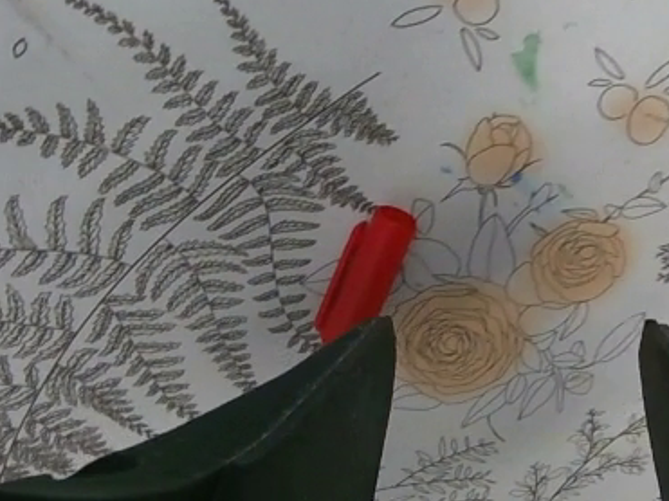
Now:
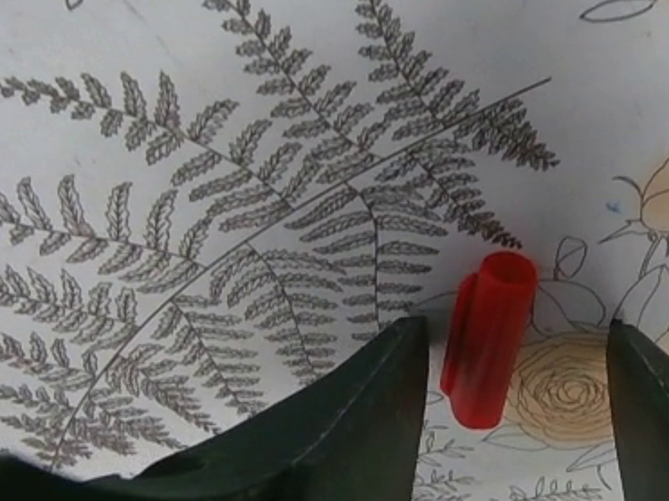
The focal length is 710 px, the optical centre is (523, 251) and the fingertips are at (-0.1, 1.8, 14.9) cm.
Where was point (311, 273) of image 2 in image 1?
[219, 258]
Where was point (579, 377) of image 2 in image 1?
[452, 328]
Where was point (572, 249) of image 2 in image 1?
[422, 209]
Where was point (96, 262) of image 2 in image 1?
[37, 273]
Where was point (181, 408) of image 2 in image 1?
[115, 412]
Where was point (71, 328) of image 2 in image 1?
[14, 343]
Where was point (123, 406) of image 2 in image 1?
[62, 419]
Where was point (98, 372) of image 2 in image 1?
[39, 385]
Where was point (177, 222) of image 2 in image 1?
[105, 226]
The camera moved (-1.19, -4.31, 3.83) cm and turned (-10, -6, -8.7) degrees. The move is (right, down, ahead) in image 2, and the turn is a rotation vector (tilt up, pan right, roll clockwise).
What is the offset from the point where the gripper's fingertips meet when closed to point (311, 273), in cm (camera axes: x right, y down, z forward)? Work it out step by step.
In image 1: (219, 258)
Lens distortion: small
Corrected for the turn = (219, 258) rotated by (10, 6, 8.7) degrees = (310, 96)
Disparity in y = 96 − 273 = -177 px
Pixels from centre = 96 − 251 = -155 px
Depth = (focal length × move down − pixels from centre × move ahead) / disparity = (710 × (-4.31) − (-155) × 3.83) / (-177) = (-3060.1 − (-593.65)) / (-177) = -2466.45 / (-177) = 13.9 cm
Right of the camera = (x − centre x) × depth / focal length = (311 − 523) × 13.9 / 710 = -4.2 cm
Down from the camera = (y − centre y) × depth / focal length = (273 − 251) × 13.9 / 710 = 0.4 cm
Offset = (right, down, depth) − fingertips = (-4.2, 0.4, 13.9) − (-0.1, 1.8, 14.9) = (-4.1, -1.4, -1.0) cm
Between the fingers? maybe
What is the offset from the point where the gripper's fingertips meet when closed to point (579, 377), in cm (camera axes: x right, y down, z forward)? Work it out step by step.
In image 1: (452, 328)
Lens distortion: small
Corrected for the turn = (452, 328) rotated by (10, 6, 8.7) degrees = (525, 198)
Disparity in y = 198 − 377 = -179 px
Pixels from centre = 198 − 251 = -53 px
Depth = (focal length × move down − pixels from centre × move ahead) / disparity = (710 × (-4.31) − (-53) × 3.83) / (-179) = (-3060.1 − (-202.99)) / (-179) = -2857.11 / (-179) = 16.0 cm
Right of the camera = (x − centre x) × depth / focal length = (579 − 523) × 16.0 / 710 = 1.3 cm
Down from the camera = (y − centre y) × depth / focal length = (377 − 251) × 16.0 / 710 = 2.8 cm
Offset = (right, down, depth) − fingertips = (1.3, 2.8, 16.0) − (-0.1, 1.8, 14.9) = (1.4, 1.0, 1.1) cm
Between the fingers? maybe
